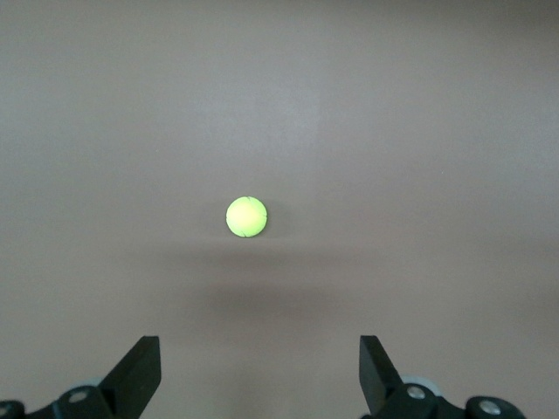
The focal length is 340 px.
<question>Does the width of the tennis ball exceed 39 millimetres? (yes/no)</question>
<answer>yes</answer>
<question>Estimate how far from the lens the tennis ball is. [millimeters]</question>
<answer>536</answer>
